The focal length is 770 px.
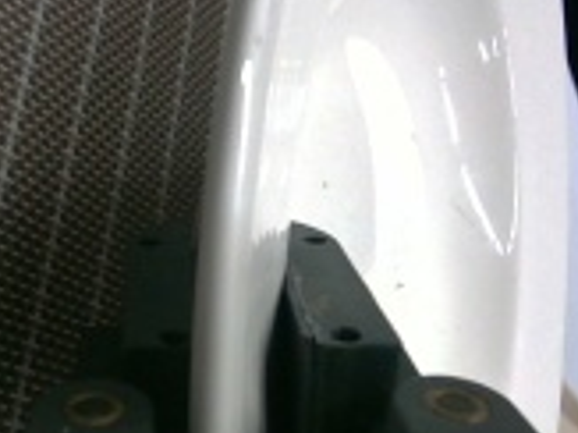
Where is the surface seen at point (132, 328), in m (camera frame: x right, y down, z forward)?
(-0.016, 0.012, 0.079)

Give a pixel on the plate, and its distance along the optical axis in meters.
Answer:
(402, 125), 0.196 meters

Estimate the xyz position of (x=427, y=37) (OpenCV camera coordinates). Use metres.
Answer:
(0.031, -0.042, 0.189)

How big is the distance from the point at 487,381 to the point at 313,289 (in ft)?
0.463

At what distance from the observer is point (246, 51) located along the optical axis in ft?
0.235

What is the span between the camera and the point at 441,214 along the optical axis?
211 mm

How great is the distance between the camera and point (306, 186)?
158mm

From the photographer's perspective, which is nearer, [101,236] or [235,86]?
[235,86]

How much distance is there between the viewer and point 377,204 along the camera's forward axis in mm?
192

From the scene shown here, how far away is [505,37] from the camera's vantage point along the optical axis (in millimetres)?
200

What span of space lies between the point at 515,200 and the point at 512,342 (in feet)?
0.125

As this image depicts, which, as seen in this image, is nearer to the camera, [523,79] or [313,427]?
[313,427]

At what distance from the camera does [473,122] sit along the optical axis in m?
0.207

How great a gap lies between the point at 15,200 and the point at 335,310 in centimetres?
5.3

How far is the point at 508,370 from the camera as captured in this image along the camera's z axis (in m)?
0.217

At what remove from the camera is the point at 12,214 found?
0.108 metres
